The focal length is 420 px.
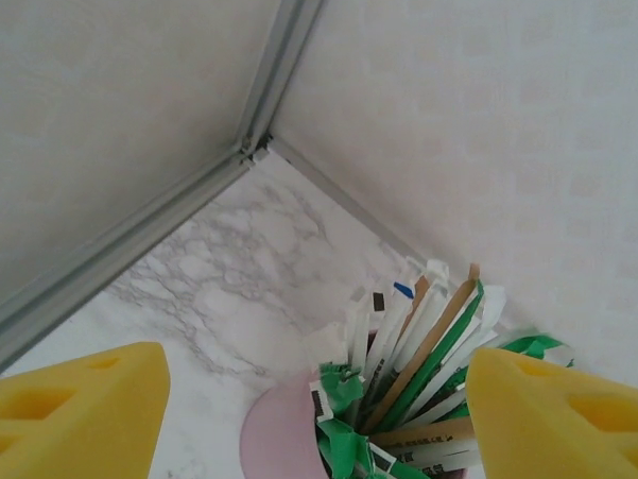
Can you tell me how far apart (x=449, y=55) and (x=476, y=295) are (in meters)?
0.25

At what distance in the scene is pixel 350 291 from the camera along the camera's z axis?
17.99 inches

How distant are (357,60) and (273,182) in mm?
164

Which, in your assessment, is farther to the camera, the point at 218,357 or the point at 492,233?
the point at 492,233

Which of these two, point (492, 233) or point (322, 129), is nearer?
point (492, 233)

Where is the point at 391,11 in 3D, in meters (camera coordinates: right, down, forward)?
(0.066, -0.208, 0.376)

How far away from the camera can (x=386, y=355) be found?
0.798 ft

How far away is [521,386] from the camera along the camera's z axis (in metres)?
0.07

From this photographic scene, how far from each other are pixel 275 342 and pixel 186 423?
103 mm

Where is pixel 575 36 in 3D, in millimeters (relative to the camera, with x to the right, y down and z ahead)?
(195, -154, 313)

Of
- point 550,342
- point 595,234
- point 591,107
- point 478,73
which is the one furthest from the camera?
point 595,234

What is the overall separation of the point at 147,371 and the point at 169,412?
0.28 m

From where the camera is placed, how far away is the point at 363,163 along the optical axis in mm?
502

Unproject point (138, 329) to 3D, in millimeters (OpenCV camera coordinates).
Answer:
(-154, 77, 353)

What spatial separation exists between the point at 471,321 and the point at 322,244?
0.26m

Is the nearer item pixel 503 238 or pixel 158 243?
pixel 158 243

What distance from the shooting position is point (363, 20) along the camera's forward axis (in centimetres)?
39.5

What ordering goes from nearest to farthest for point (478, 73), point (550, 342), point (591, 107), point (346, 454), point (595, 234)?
1. point (346, 454)
2. point (550, 342)
3. point (591, 107)
4. point (478, 73)
5. point (595, 234)

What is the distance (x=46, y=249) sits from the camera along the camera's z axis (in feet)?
1.07

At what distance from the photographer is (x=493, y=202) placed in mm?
437

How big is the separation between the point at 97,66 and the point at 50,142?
0.182 ft

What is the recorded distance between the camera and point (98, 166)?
31.1 cm

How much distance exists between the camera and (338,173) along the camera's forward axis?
0.54m
